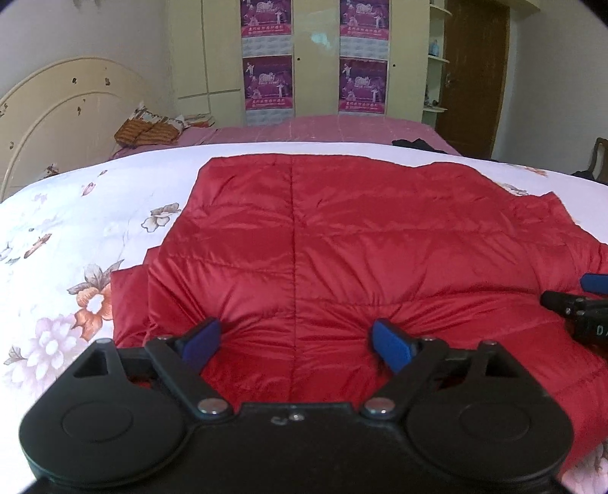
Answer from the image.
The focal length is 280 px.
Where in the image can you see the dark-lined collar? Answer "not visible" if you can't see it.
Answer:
not visible
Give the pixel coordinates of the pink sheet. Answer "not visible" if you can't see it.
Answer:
304,129
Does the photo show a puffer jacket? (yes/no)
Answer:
Yes.
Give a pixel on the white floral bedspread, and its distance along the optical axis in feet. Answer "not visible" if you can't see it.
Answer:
68,236, 0.8 ft
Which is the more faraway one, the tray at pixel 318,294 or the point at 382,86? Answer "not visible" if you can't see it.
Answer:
not visible
